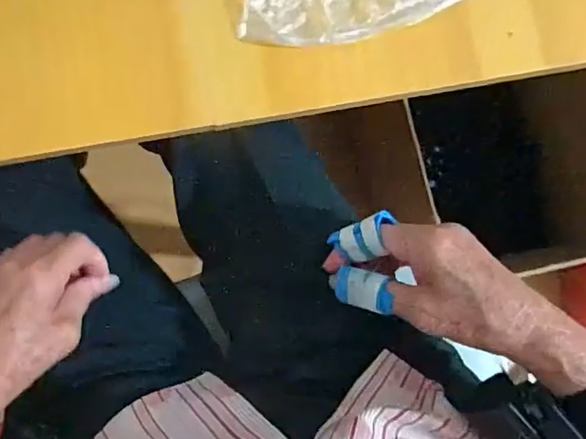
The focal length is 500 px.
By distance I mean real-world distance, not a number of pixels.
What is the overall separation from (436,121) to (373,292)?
533 millimetres

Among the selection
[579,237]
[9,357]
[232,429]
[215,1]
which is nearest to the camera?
[9,357]

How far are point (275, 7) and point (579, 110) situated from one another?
20.28 inches

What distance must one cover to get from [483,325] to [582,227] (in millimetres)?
521

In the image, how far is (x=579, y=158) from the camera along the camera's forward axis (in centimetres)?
73.3

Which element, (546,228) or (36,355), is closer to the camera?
(36,355)

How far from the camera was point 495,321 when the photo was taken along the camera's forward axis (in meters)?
0.300

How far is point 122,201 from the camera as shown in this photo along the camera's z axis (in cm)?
72.1

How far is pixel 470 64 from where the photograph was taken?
0.391 meters

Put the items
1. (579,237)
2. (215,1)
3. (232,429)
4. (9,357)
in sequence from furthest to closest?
(579,237)
(215,1)
(232,429)
(9,357)

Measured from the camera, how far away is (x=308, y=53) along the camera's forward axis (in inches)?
14.60

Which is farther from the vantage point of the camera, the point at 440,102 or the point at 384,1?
the point at 440,102

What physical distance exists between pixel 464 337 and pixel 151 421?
0.686 ft

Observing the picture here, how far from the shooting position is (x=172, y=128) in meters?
0.370

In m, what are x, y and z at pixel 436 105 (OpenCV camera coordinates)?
(0.208, -0.172, 0.804)

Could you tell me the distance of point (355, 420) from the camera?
0.315 m

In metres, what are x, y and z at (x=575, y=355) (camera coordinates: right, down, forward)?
(0.146, 0.073, 0.294)

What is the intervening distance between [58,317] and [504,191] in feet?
2.218

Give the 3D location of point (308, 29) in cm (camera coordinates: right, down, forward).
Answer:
(0.8, -13.6, 36.7)

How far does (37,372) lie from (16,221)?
0.680ft

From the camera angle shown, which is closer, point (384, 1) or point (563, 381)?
point (563, 381)

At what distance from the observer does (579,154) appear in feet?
2.402

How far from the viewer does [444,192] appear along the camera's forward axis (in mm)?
826
